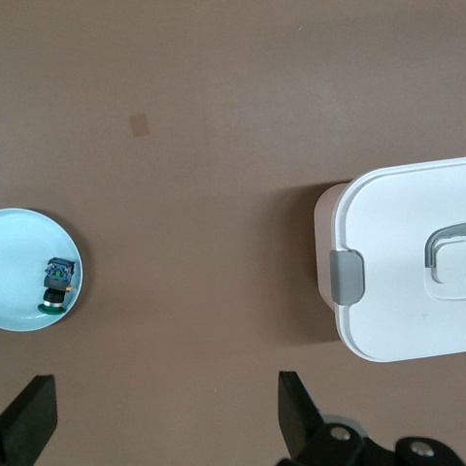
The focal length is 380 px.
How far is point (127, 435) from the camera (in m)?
0.619
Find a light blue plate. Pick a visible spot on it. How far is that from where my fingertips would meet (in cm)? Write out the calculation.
Where the fingertips would meet: pixel (169, 379), depth ≈ 16.4 cm
Light blue plate: pixel (3, 252), depth ≈ 55.7 cm
Ahead = object depth - fingertip depth = 55.7 - 16.4 = 39.3 cm
Right of the fingertips ≈ -27.2 cm
Down from the fingertips ≈ -3.9 cm
Straight-line distance = sqrt(ahead^2 + right^2 + down^2) = sqrt(39.3^2 + (-27.2)^2 + (-3.9)^2) = 48.0 cm
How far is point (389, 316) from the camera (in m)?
0.449
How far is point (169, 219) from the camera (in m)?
0.566
